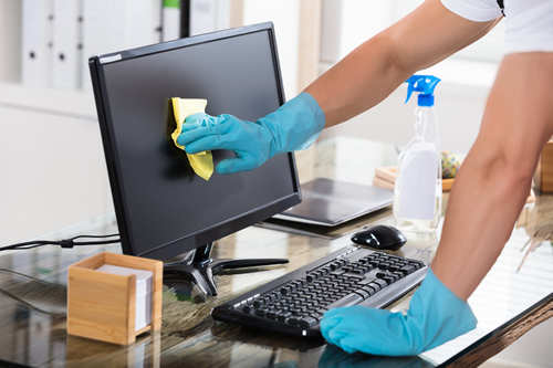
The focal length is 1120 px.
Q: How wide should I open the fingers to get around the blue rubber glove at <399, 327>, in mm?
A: around 118 mm
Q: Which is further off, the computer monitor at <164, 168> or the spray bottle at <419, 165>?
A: the spray bottle
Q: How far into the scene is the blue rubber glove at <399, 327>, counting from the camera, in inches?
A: around 60 in
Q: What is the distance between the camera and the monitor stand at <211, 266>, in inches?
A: around 71 in
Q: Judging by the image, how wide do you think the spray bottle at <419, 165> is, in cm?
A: around 8 cm
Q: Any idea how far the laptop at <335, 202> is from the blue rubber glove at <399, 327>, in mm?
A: around 693 mm
